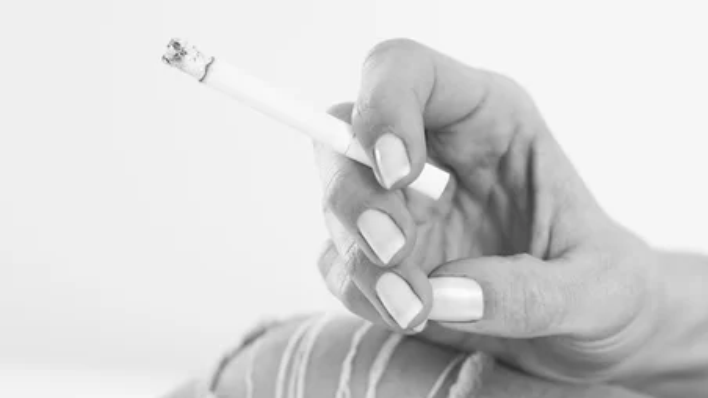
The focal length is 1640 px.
How long do you think the cigarette at pixel (285, 108) is? Round it. Answer: Approx. 3 in.
